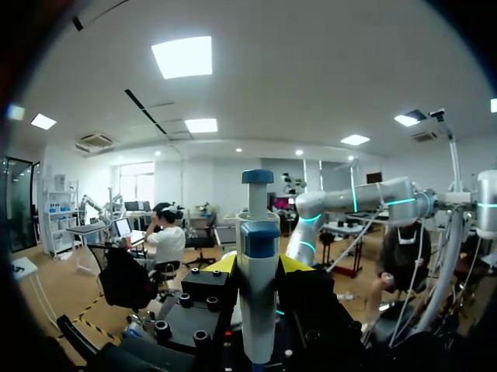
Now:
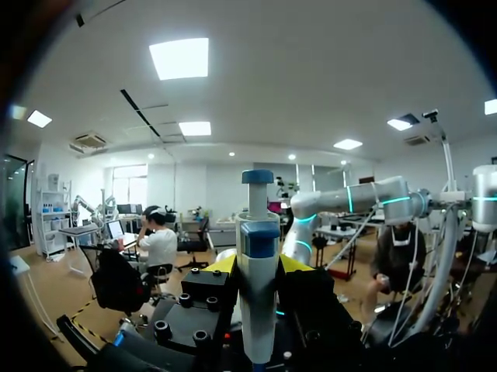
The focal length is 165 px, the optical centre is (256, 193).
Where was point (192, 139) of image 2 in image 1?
[198, 136]
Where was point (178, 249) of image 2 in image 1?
[186, 246]
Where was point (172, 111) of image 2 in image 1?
[177, 109]
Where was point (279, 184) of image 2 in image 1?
[286, 180]
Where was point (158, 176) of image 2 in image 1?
[166, 173]
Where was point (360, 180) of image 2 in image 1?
[368, 176]
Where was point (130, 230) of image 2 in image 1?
[138, 227]
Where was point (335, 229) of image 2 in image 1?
[342, 225]
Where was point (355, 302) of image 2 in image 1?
[360, 300]
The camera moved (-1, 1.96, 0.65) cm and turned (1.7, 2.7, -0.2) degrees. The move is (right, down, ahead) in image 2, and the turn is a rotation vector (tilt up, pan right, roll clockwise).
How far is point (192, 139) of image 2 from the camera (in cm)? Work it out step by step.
Match in image 1: (198, 136)
Lens distortion: too large to triangulate
Depth by eye ≈ 346.9 cm
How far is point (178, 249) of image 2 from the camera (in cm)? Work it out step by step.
Match in image 1: (186, 246)
Lens distortion: too large to triangulate
Depth by eye ≈ 230.2 cm
